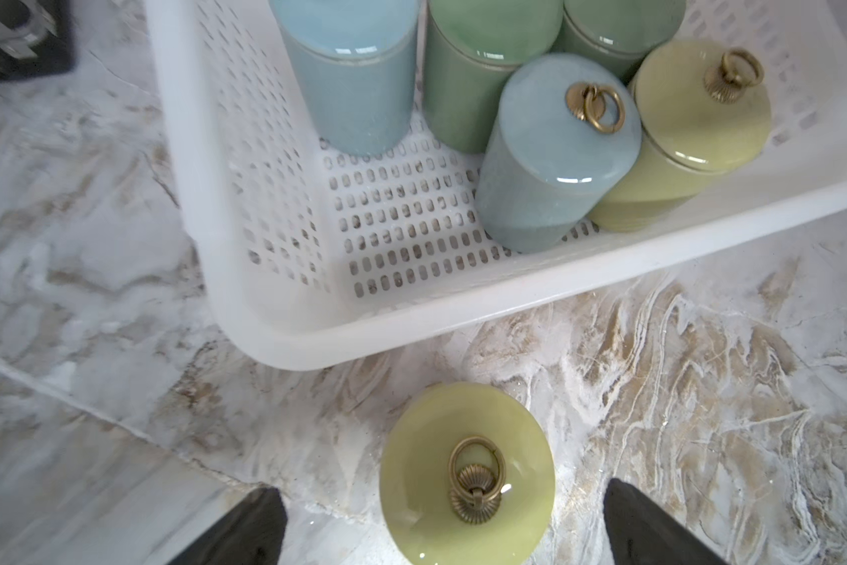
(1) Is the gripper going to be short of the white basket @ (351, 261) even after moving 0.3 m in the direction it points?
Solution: no
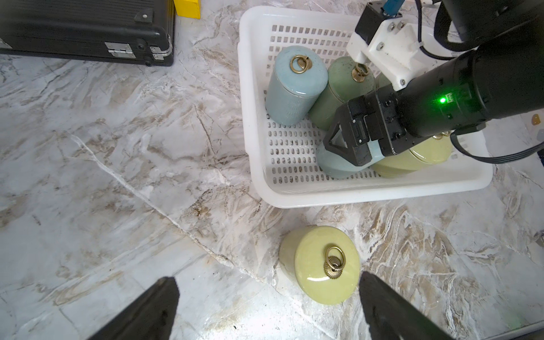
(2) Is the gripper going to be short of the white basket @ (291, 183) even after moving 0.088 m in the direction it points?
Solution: yes
